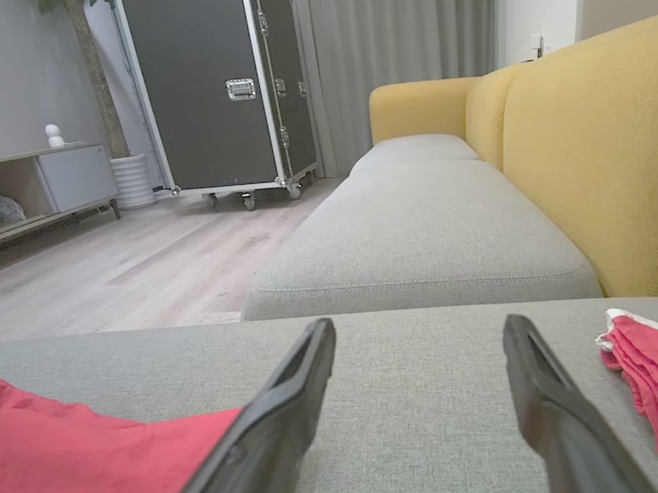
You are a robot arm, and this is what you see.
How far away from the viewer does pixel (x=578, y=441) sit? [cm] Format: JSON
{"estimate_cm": 6.0}
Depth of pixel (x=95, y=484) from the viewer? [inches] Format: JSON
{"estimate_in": 7.8}
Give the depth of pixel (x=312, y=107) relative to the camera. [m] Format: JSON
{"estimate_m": 3.591}
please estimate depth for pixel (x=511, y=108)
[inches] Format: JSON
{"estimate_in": 52.7}
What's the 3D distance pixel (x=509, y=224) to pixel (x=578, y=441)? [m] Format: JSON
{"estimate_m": 0.709}
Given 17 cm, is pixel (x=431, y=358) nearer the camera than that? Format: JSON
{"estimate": false}
